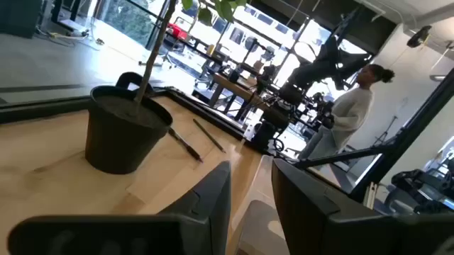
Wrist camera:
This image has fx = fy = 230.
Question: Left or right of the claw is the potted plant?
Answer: Left.

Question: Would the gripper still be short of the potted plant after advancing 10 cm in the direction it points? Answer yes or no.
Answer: Yes.

